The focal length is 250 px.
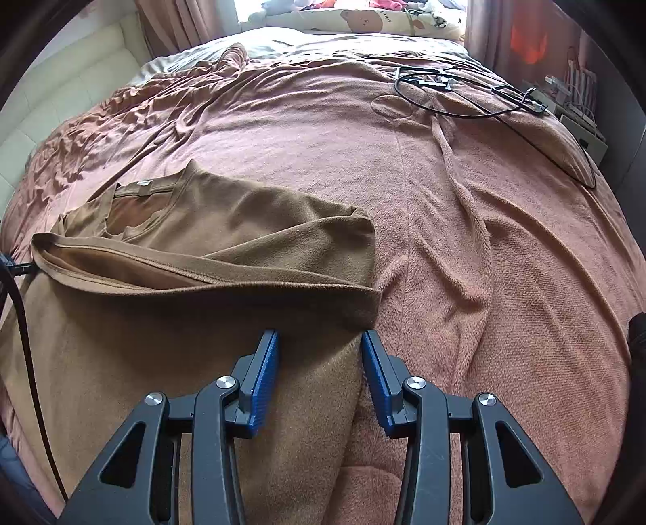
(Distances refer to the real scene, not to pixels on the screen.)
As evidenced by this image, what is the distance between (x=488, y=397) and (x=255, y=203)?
0.20m

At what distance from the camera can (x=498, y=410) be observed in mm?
61

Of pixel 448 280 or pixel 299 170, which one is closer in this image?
pixel 448 280

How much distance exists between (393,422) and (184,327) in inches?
5.00

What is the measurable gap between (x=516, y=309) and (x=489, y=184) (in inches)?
5.44

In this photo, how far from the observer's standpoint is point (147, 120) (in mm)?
416

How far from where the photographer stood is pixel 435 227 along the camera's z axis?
18.4 cm

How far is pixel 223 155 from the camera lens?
11.03 inches

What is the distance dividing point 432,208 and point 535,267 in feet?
0.33

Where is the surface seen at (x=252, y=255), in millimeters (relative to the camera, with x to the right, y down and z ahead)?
(-49, -16, 171)

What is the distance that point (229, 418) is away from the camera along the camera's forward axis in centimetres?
6.6

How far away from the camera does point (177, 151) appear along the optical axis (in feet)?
1.05

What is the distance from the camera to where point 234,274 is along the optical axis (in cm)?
14.9

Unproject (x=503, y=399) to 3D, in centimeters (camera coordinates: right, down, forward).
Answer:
(11.2, 7.6, 11.7)

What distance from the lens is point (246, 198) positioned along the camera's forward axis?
0.20 metres

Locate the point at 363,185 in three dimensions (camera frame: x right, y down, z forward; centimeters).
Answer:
(3.6, -8.2, 21.6)

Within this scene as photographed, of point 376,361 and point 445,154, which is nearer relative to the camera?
point 376,361

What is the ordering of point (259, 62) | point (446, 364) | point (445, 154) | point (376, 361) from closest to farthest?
point (376, 361) < point (446, 364) < point (445, 154) < point (259, 62)

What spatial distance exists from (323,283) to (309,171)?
14.6 centimetres

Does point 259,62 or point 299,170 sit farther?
point 259,62

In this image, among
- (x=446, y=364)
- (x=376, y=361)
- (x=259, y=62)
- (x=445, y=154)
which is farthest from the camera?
(x=259, y=62)

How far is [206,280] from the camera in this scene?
150 millimetres

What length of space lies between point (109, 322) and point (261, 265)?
0.13 meters
